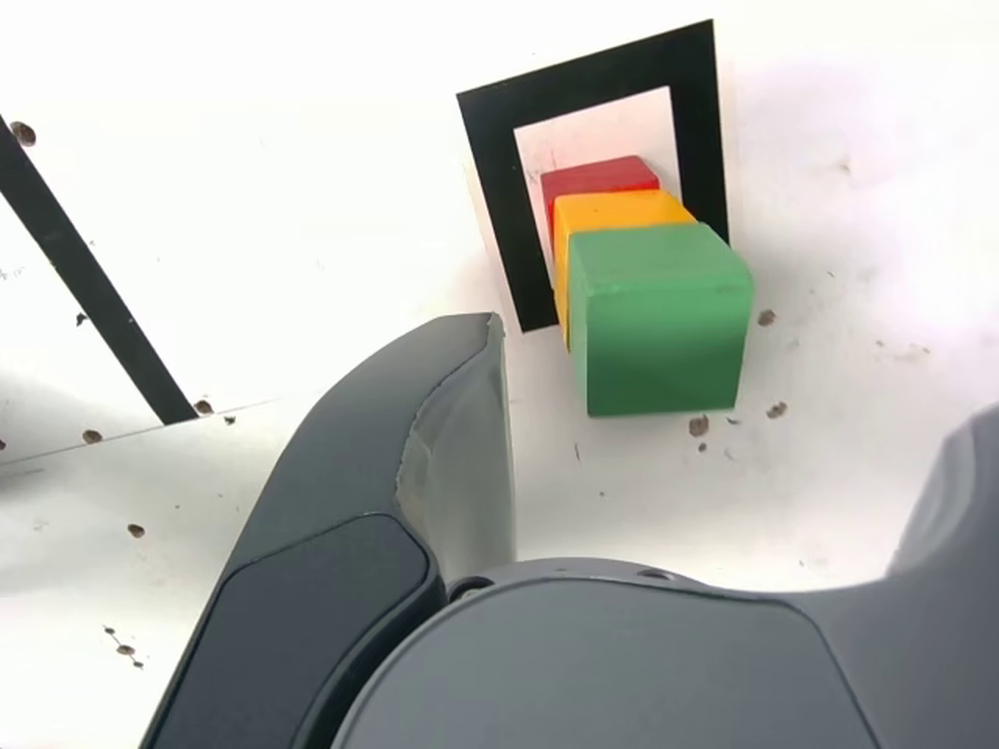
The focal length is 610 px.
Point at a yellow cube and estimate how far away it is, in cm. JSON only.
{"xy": [595, 211], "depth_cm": 19.3}
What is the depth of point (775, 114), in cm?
23.6
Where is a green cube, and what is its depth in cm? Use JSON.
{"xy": [661, 295], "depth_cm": 14.4}
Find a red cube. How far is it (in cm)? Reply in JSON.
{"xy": [618, 175], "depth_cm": 22.3}
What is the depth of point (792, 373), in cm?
29.7
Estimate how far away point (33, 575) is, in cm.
36.5
